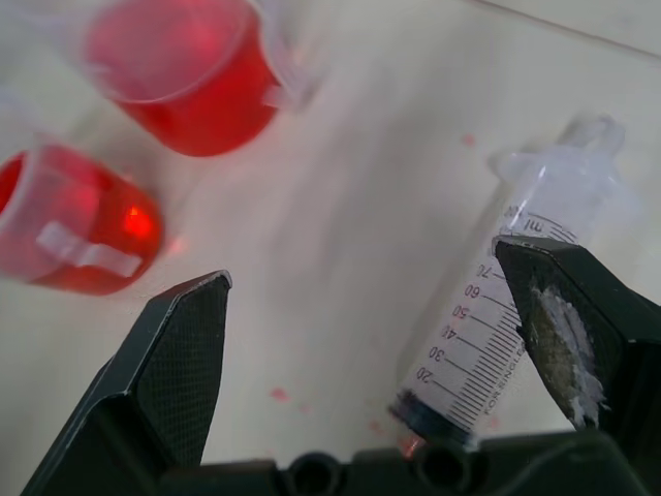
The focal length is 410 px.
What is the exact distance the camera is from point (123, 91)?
188 millimetres

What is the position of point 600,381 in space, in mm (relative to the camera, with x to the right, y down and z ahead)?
(43, 21, 63)

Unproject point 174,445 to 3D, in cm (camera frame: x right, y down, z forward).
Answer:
(-2.4, 3.1, 6.4)

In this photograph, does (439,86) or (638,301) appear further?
(439,86)

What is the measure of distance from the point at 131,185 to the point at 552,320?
19.8cm

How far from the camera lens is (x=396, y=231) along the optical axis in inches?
7.26

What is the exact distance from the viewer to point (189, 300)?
0.080 m

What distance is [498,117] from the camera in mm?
190

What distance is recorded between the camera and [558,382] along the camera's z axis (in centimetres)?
7.5

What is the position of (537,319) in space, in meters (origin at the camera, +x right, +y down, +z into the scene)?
(0.043, 0.015, 0.082)

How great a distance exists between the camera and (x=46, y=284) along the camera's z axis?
0.183 metres

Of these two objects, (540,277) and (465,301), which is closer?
(540,277)

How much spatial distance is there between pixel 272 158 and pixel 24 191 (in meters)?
0.107

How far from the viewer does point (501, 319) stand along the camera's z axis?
0.530ft

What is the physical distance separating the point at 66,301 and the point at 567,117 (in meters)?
0.250

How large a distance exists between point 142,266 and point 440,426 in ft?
0.511

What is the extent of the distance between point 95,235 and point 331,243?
0.105 metres

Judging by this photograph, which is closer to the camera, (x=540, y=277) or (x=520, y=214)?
(x=540, y=277)

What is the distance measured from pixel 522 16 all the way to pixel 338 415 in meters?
0.214

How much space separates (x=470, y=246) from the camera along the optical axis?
175mm

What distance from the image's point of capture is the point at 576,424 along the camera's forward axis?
70 mm
